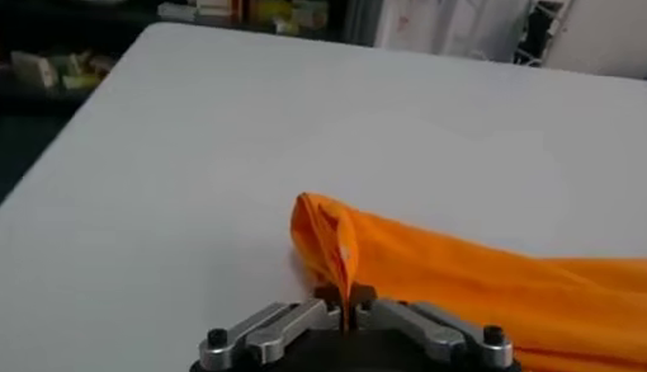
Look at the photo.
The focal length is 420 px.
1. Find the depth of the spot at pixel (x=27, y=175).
0.299 m
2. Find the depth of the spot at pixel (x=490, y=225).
0.333 m
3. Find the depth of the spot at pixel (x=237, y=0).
1.643 m
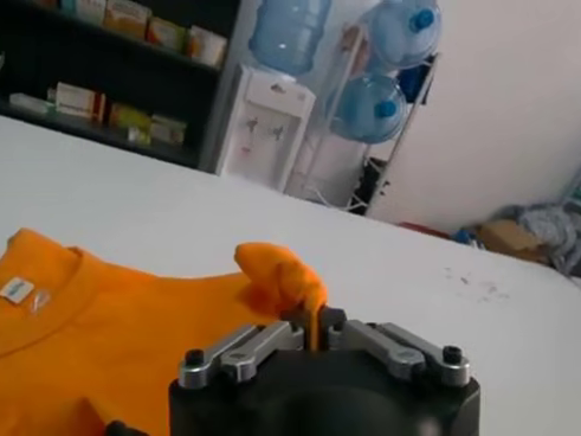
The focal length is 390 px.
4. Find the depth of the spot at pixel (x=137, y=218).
0.427 m
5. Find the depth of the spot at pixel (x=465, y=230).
2.230 m
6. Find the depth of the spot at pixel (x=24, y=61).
1.577 m
